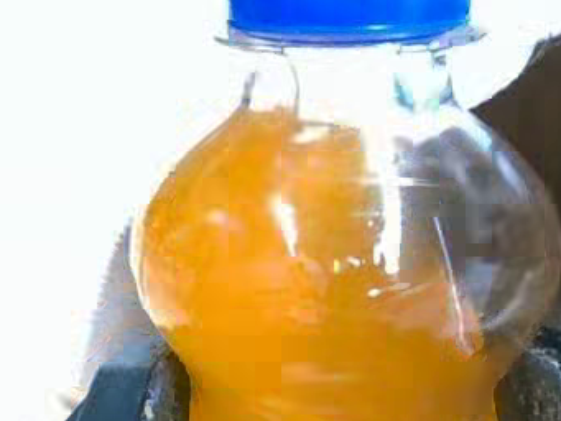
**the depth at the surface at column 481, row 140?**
Depth: 9.1 centimetres.

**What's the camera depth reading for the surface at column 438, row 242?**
It's 7.8 centimetres away.

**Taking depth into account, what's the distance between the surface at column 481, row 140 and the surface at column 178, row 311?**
They're about 4.7 centimetres apart.

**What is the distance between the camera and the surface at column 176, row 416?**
Estimated at 8.0 centimetres.

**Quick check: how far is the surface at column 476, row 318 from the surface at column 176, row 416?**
It comes to 3.9 centimetres.

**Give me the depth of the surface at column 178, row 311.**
Its depth is about 8.2 centimetres.

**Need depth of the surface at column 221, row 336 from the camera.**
Looks like 7.9 centimetres.

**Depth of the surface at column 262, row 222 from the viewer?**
Roughly 7.9 centimetres from the viewpoint.

